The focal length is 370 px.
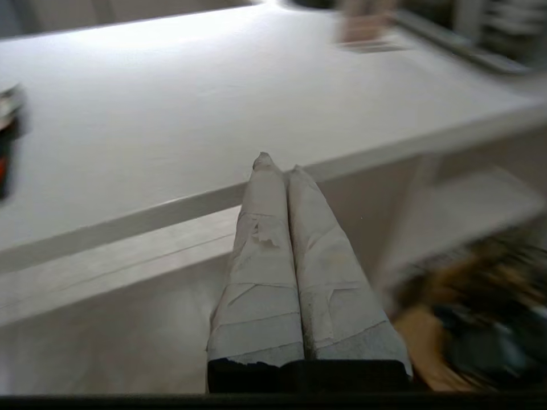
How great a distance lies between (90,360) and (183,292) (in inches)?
13.79

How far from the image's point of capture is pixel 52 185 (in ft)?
1.37

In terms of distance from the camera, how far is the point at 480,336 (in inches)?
37.98

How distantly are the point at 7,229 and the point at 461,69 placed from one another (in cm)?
73.8

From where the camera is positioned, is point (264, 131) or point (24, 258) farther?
point (264, 131)

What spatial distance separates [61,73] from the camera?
58.2 centimetres

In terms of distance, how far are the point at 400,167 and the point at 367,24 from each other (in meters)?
0.34

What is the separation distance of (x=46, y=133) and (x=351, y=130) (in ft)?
1.39

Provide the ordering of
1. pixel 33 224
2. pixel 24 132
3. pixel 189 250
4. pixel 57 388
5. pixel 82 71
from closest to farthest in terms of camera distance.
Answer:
pixel 33 224
pixel 24 132
pixel 82 71
pixel 57 388
pixel 189 250

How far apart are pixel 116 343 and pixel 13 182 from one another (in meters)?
0.88

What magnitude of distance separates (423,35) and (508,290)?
0.73m

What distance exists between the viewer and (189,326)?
1.20 metres

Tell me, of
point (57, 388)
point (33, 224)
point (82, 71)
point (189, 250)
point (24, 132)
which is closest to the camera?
point (33, 224)

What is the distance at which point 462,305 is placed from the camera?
1074 mm

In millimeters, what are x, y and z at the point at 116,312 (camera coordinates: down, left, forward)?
(364, 532, 1205)

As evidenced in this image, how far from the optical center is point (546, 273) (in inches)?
41.00

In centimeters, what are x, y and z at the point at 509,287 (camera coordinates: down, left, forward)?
(23.0, -65.0, 104.8)

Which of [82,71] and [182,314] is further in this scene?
[182,314]

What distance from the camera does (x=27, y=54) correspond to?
0.61m

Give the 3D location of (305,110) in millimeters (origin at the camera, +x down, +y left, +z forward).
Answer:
(-142, -46, 556)

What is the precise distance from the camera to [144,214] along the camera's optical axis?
0.41 metres

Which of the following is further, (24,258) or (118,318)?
(118,318)

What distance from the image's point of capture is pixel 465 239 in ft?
2.85
